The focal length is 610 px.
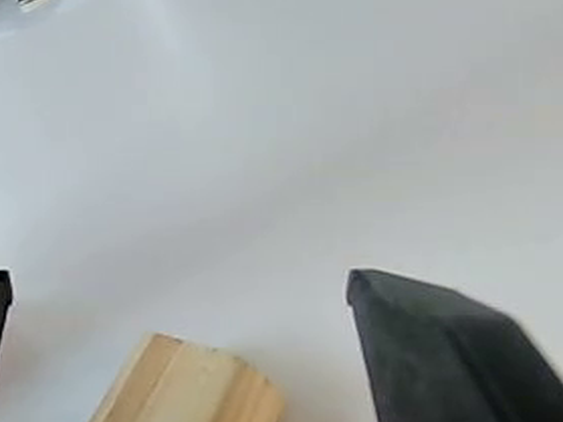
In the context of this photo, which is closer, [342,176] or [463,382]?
[463,382]

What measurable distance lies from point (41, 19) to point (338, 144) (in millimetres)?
419

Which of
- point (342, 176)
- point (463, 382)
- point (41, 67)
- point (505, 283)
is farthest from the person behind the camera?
point (41, 67)

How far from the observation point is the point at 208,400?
0.421 feet

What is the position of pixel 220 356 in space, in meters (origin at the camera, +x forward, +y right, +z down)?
(0.137, -0.014, 0.033)

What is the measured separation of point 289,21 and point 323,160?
138 millimetres

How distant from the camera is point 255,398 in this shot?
0.435ft

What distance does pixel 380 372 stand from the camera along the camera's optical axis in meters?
0.09

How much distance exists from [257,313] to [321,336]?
22mm

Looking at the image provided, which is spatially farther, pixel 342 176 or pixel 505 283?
pixel 342 176

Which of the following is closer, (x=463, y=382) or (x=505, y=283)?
(x=463, y=382)

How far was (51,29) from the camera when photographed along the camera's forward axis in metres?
0.50

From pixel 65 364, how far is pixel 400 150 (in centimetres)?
12.9

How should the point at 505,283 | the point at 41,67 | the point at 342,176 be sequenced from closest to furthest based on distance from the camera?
the point at 505,283
the point at 342,176
the point at 41,67

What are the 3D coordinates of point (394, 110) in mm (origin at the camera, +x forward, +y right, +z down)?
(233, 40, -36)

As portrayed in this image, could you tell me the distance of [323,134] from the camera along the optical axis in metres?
0.24

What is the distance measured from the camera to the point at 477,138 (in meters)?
0.20

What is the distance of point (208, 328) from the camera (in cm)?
17.4

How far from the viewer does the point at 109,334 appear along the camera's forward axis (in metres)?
0.18

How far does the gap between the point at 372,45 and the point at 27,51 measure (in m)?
0.31

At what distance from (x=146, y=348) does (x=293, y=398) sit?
38 mm

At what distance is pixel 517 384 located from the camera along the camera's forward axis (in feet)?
0.22

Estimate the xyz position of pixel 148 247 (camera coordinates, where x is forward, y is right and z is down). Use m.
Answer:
(0.215, -0.048, 0.013)
